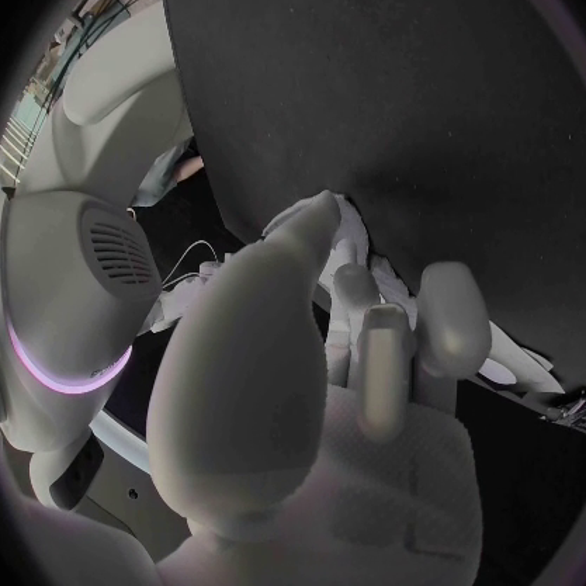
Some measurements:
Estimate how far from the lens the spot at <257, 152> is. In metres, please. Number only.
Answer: 0.169
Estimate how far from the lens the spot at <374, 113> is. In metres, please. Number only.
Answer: 0.075
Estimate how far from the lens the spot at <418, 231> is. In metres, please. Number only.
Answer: 0.114
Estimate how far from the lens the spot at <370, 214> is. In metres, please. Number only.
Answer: 0.139
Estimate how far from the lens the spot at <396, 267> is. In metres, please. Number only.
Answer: 0.166
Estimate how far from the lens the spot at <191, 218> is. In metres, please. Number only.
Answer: 1.320
